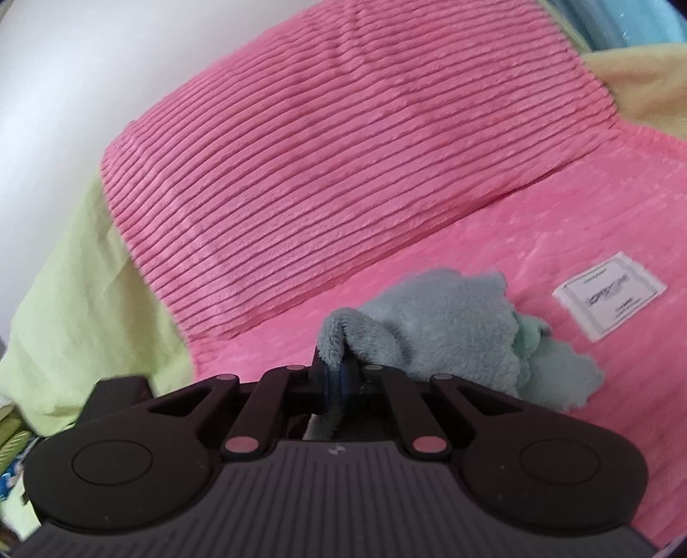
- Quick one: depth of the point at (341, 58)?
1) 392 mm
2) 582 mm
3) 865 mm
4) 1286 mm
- 1) 392 mm
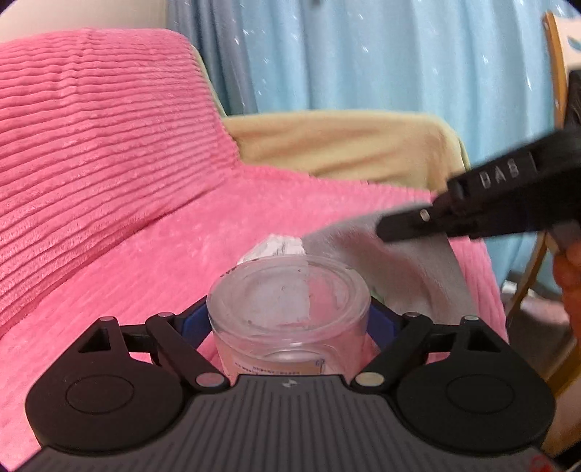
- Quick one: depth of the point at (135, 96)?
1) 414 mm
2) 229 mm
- 1) 414 mm
